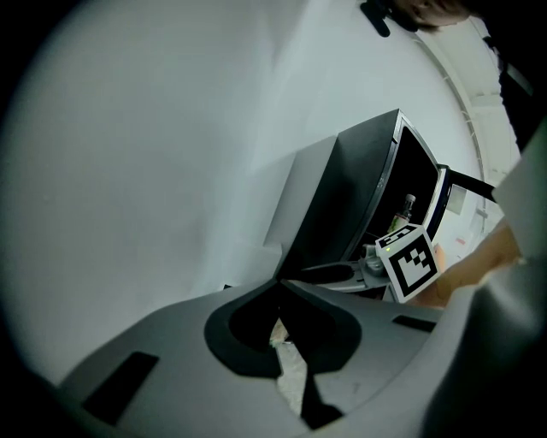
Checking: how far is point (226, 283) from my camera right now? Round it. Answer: I'd say 28 in.
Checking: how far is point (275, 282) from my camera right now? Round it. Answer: I'd say 4 in.
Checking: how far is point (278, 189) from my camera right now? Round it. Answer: I'd say 22 in.
